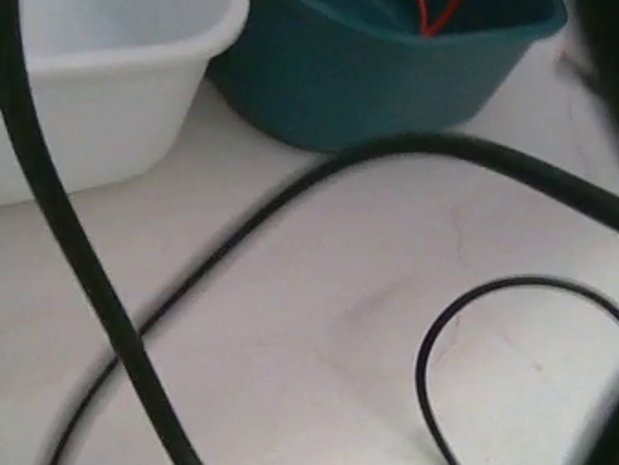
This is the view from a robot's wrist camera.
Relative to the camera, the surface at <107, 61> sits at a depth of 18 cm.
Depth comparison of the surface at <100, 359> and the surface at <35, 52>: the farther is the surface at <35, 52>.
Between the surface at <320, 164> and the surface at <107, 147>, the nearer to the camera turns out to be the surface at <107, 147>.
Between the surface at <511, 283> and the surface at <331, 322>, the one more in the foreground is the surface at <331, 322>.
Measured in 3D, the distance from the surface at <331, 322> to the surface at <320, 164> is 7 cm.
